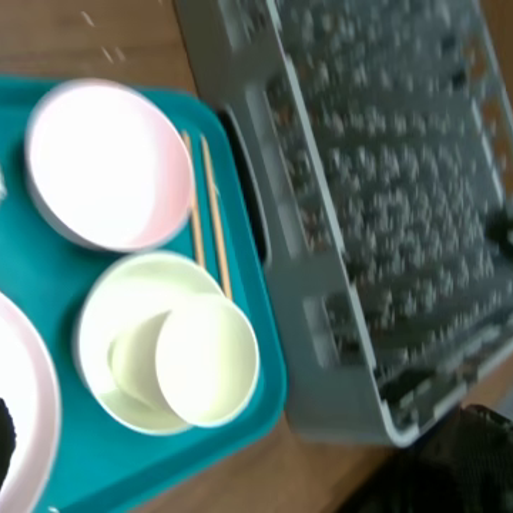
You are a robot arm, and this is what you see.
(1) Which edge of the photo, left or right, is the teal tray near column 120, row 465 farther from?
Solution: Right
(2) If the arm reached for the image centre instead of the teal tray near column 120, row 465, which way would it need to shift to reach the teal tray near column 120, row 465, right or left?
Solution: Left
